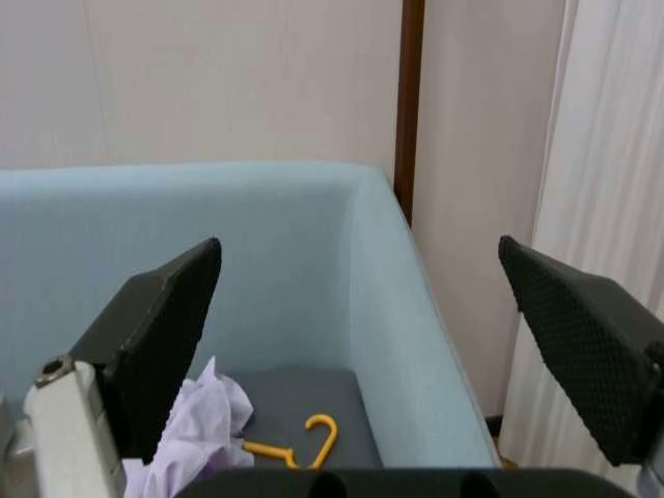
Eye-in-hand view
**depth from camera for the surface at (350, 313)
Tell me briefly.**
Around 31.0 inches.

**Report the depth value at the surface at (342, 288). Tell me briefly.**
Roughly 30.8 inches.

**distance camera the surface at (151, 259)
Tell me briefly.**
About 28.0 inches from the camera.

**How far would I have to move to get from the surface at (350, 313) to the surface at (341, 198) in a straight line? Tell me briefly.**
About 8.0 inches apart.

**How far does the surface at (341, 198) lie from the point of view of this shot? Tell me briefly.**
Somewhere near 29.2 inches.

**The surface at (342, 288) from the surface at (151, 259), distance? Answer in a sentence.**
My estimate is 16.4 inches.

